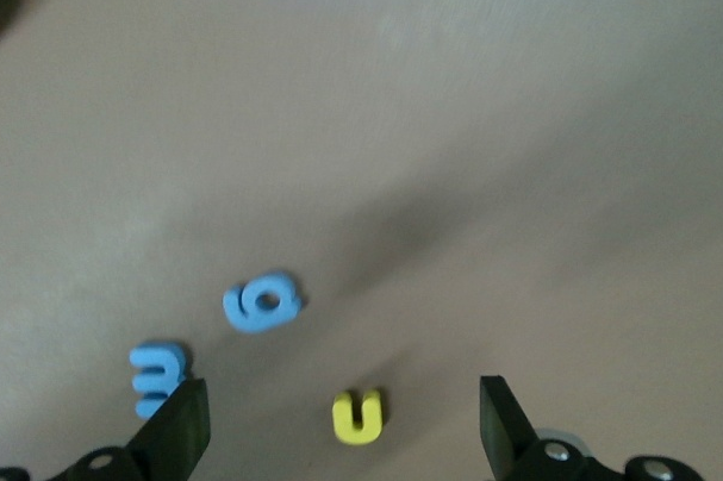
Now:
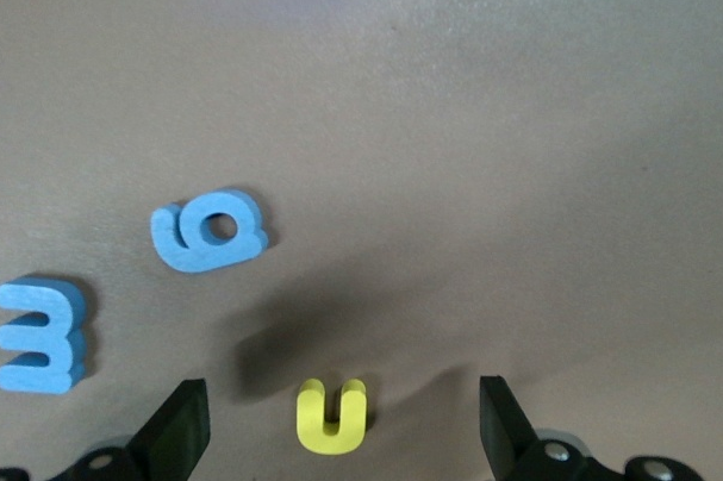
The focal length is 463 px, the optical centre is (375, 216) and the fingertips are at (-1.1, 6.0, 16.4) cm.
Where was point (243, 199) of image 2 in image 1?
[282, 278]
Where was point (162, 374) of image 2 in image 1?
[239, 399]
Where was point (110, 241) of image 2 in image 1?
[196, 315]
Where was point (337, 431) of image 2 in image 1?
[362, 427]
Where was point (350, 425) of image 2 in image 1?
[371, 422]
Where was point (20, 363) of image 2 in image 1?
[150, 399]
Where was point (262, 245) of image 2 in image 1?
[298, 308]
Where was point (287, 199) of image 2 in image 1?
[312, 273]
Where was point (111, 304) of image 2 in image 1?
[201, 356]
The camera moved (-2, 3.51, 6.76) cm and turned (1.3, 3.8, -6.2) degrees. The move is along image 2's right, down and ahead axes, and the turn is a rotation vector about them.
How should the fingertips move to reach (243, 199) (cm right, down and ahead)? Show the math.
Same point in image 1: (282, 278)
Lens distortion: small
Corrected for the turn = (282, 278) rotated by (-1.3, -3.8, 6.2) degrees = (242, 278)
Shift in y = 278 - 199 = 79 px
Pixels from centre = 278 - 216 = 62 px
Depth = (focal length × move down - pixels from centre × move ahead) / shift = (463 × 3.51 - 62 × 6.76) / 79 = (1625.13 - 419.12) / 79 = 1206.01 / 79 = 15.3 cm
Right of the camera = (x - centre x) × depth / focal length = (243 - 375) × 15.3 / 463 = -4.4 cm
Down from the camera = (y - centre y) × depth / focal length = (199 - 216) × 15.3 / 463 = -0.6 cm
Offset = (right, down, depth) - fingertips = (-4.4, -0.6, 15.3) - (-1.1, 6.0, 16.4) = (-3.3, -6.6, -1.1) cm
Would closing now pinch that exact spot? no
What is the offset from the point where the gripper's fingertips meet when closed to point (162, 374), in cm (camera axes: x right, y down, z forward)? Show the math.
Same point in image 1: (239, 399)
Lens distortion: small
Corrected for the turn = (239, 399) rotated by (-1.3, -3.8, 6.2) degrees = (183, 398)
Shift in y = 398 - 374 = 24 px
Pixels from centre = 398 - 216 = 182 px
Depth = (focal length × move down - pixels from centre × move ahead) / shift = (463 × 3.51 - 182 × 6.76) / 24 = (1625.13 - 1230.32) / 24 = 394.81 / 24 = 16.5 cm
Right of the camera ≈ -7.7 cm
Down from the camera ≈ 5.7 cm
Offset = (right, down, depth) - fingertips = (-7.7, 5.7, 16.5) - (-1.1, 6.0, 16.4) = (-6.6, -0.3, 0.1) cm
Would closing now pinch that exact spot? no
